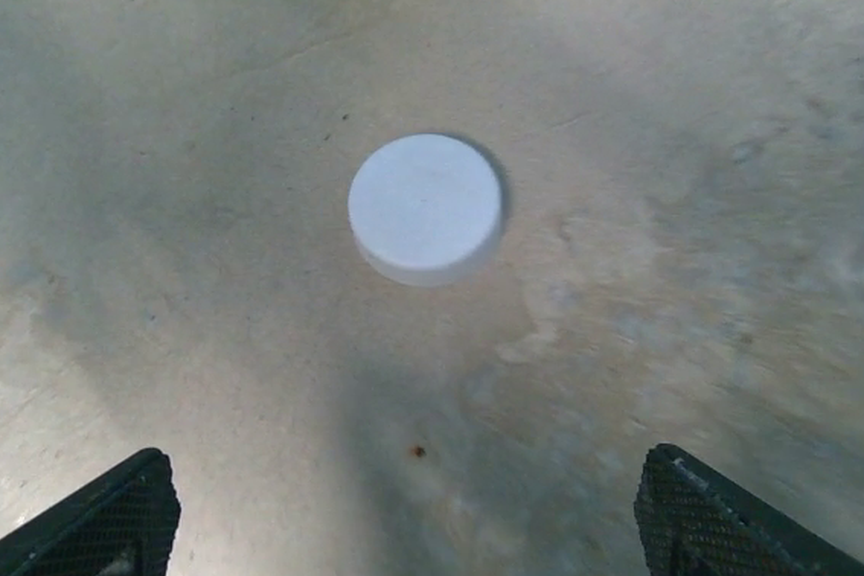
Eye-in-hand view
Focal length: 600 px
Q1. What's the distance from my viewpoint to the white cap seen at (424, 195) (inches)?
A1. 6.1

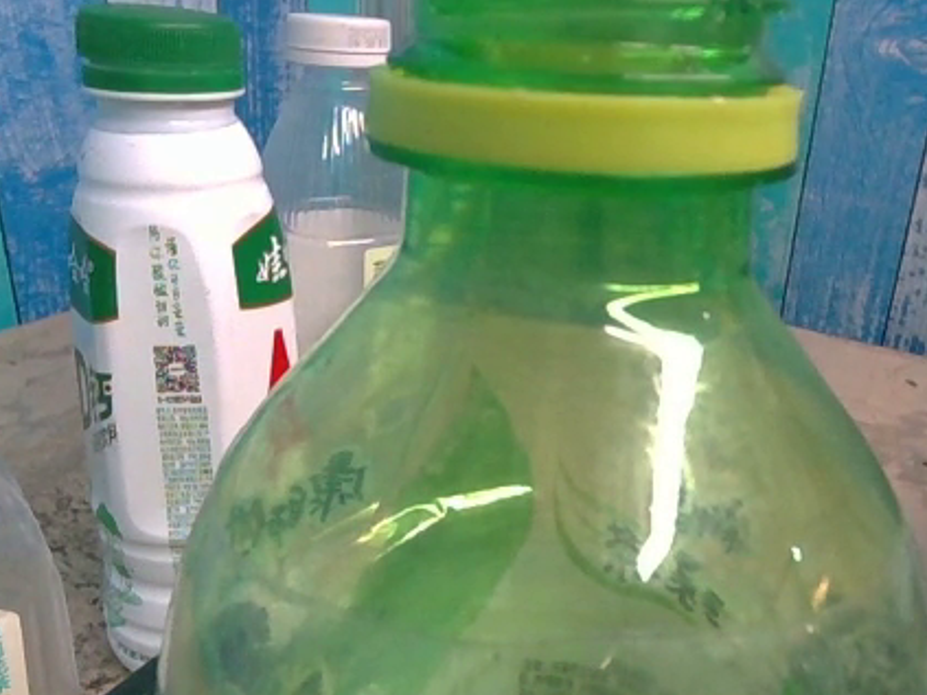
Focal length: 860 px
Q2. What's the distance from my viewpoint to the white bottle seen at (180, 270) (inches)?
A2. 8.7

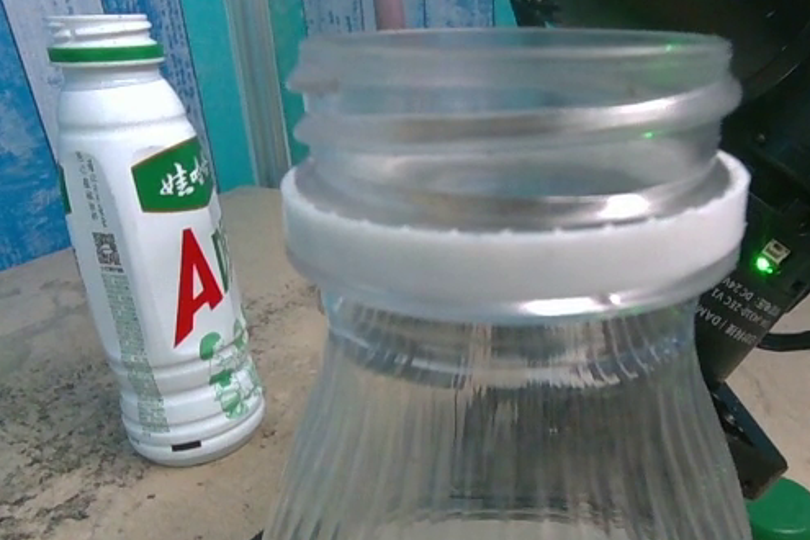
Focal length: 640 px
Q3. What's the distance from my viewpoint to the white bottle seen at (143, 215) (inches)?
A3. 10.1

